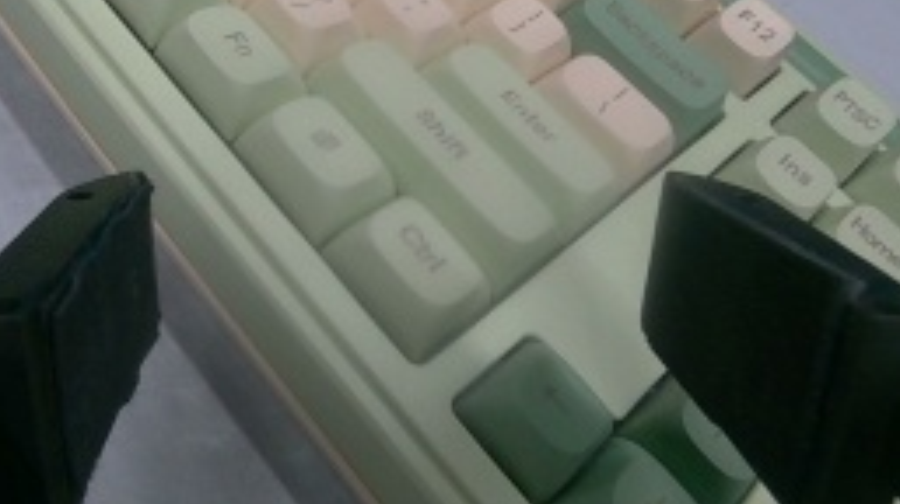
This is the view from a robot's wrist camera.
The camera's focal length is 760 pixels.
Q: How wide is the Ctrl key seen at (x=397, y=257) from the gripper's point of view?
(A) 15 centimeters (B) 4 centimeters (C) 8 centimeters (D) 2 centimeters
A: D
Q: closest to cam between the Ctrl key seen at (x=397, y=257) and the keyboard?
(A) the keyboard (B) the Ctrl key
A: B
